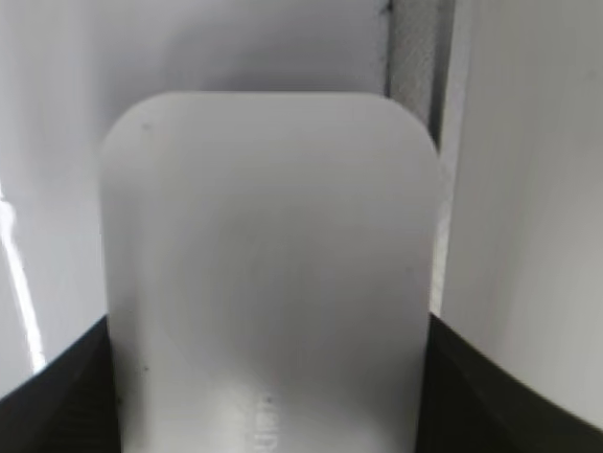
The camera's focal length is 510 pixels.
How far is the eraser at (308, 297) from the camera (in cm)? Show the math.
True size ≈ 6.0 cm
Edges: (108, 297), (428, 297)
Size in pixels = 428 − 108 = 320 px
Distance = focal length × true size / size in pixels = 510 × 6.0 / 320 = 9.6 cm
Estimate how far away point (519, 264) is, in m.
0.146
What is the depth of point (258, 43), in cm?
12.5
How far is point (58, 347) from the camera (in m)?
0.168
